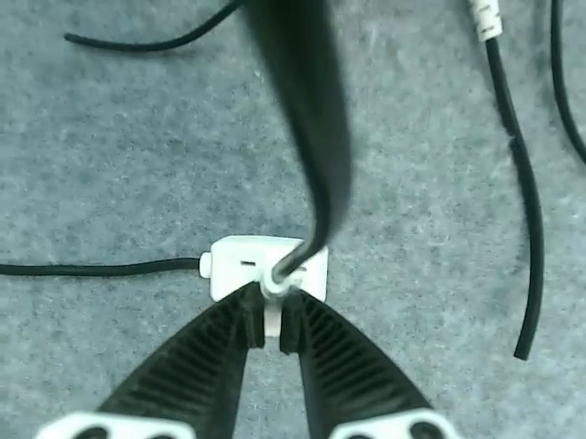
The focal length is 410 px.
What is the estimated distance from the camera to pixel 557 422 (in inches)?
7.12

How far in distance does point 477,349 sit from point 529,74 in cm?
11.6

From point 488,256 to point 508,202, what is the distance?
24 millimetres

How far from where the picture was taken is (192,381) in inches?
3.44

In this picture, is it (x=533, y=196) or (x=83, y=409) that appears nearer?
(x=533, y=196)

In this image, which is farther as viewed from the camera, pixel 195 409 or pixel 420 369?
pixel 420 369

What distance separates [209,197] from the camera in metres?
0.187

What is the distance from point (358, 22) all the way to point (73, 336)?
0.198m

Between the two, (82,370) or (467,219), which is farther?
(82,370)

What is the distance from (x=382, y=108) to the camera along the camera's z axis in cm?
17.1

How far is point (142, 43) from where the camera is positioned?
18.1 cm

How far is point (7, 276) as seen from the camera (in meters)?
0.208

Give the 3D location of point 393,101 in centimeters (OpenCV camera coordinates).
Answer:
(3.7, -4.9, 17.0)

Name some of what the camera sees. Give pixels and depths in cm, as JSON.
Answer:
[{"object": "white outlet socket", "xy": [239, 266], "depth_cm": 16.7}, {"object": "white two-prong plug", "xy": [272, 315], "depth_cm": 13.1}]

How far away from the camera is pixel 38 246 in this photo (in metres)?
0.202

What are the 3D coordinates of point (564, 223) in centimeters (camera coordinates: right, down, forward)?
(10.6, 0.1, 16.8)

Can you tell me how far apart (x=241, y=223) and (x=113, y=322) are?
8.2cm

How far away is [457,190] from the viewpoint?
172mm
